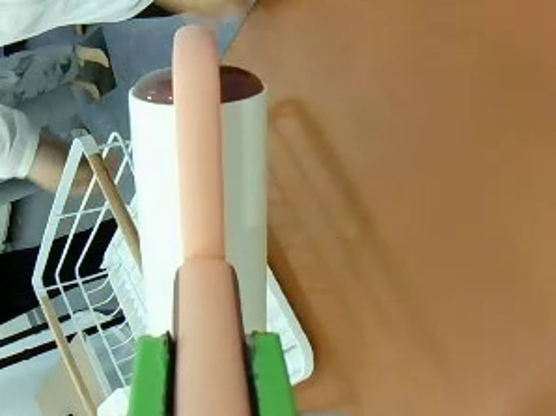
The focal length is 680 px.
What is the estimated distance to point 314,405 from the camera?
0.704 meters

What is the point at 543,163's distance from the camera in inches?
16.39

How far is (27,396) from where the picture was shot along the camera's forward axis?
126.61 inches

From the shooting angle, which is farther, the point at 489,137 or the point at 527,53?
the point at 489,137

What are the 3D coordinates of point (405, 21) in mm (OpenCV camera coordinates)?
(94, -135, 474)

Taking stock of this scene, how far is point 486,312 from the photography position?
1.591ft

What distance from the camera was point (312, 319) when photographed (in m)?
0.665

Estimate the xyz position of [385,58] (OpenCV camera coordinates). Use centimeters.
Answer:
(8.2, -11.3, 50.1)

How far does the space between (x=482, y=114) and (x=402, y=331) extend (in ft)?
0.683

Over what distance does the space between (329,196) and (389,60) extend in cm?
14.5

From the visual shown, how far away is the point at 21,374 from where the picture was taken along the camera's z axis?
3259 millimetres

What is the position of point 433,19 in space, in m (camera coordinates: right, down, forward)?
(0.111, -0.132, 0.454)

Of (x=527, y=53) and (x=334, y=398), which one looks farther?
(x=334, y=398)

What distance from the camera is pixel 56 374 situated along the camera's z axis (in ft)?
7.557

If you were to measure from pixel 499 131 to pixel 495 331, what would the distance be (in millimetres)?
149

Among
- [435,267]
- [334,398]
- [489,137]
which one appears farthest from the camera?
[334,398]

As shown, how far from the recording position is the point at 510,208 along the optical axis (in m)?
0.447

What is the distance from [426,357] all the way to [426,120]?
200 millimetres

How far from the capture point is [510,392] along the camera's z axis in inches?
19.00

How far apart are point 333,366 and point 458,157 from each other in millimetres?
276

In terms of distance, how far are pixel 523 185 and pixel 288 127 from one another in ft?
0.813

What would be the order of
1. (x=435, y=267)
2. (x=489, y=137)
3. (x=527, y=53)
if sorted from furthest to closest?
(x=435, y=267), (x=489, y=137), (x=527, y=53)
